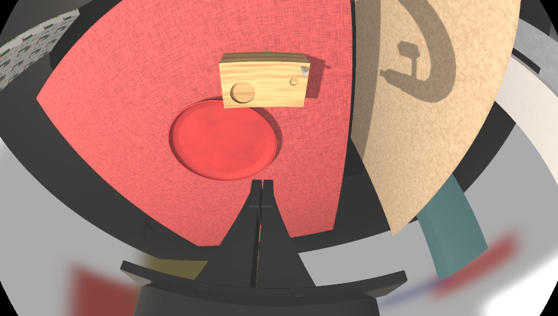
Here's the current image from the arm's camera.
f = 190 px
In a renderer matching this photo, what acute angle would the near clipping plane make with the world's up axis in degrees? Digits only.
42

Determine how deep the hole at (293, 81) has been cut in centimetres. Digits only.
0.4

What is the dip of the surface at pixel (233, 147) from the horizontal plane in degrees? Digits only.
0

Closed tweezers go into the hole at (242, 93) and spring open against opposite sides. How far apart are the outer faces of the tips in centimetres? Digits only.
4.1

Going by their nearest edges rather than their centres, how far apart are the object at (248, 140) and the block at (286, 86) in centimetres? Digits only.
0.4

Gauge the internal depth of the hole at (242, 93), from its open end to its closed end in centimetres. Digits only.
0.6

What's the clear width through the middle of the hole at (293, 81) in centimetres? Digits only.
1.4

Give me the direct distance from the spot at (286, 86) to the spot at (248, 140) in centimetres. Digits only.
18.2

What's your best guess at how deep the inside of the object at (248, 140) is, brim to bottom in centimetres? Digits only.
1.5

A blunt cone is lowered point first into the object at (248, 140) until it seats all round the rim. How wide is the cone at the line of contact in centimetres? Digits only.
25.3

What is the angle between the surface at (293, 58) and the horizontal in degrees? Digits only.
90

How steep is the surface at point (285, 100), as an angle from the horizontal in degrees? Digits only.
0

